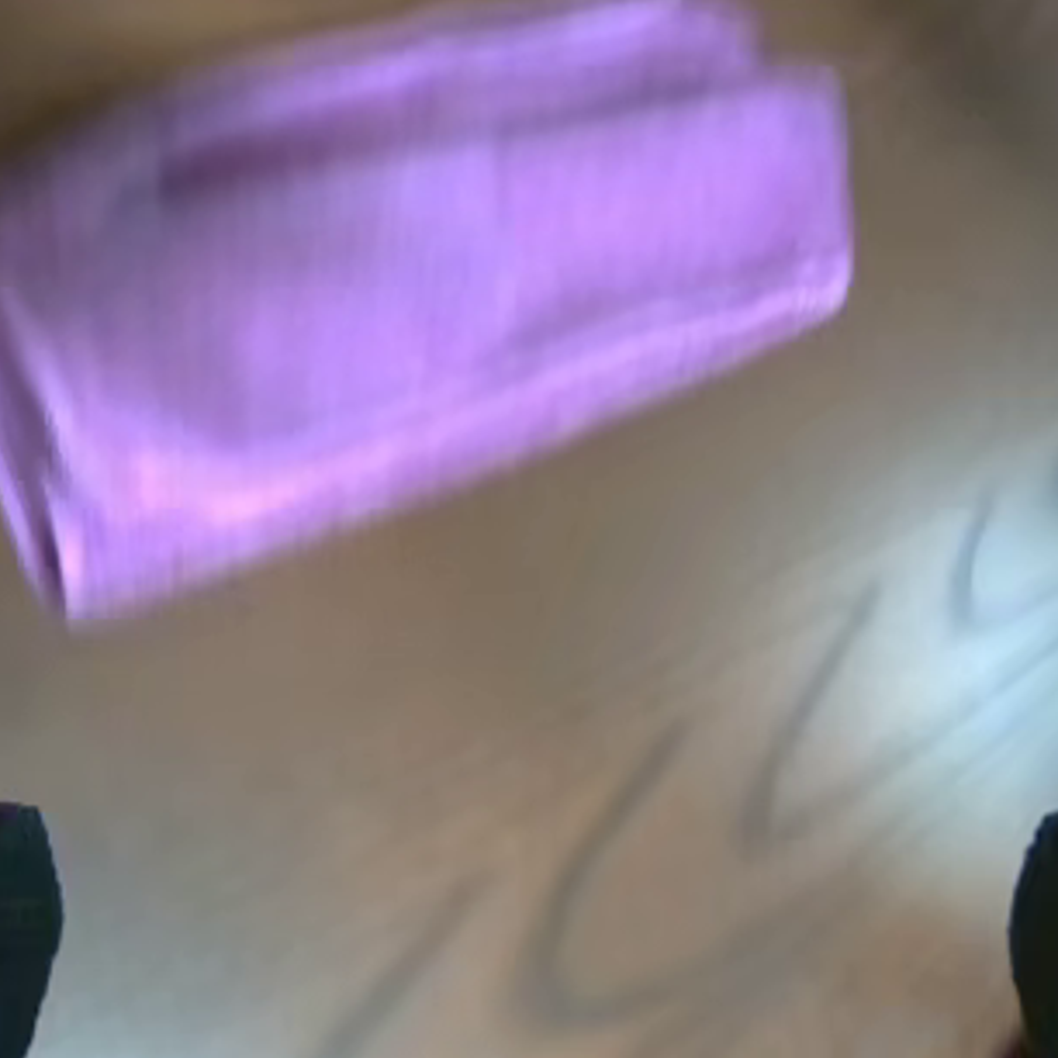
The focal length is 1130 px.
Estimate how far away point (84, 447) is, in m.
0.257
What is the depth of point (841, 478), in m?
0.422
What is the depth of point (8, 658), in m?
0.253
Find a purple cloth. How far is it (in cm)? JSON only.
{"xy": [382, 257], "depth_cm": 29.3}
